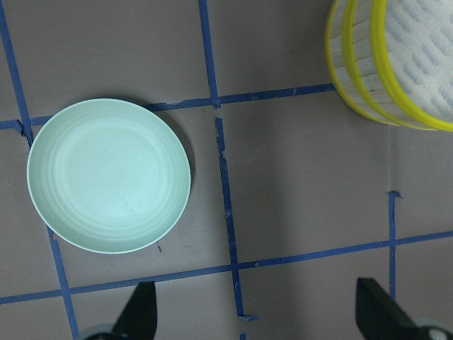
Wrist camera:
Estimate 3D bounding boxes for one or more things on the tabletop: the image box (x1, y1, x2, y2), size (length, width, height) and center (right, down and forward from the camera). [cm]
light green plate: [27, 99, 190, 254], [19.8, 19.8, 1.9], [-15.2, 1.1, 43.5] cm

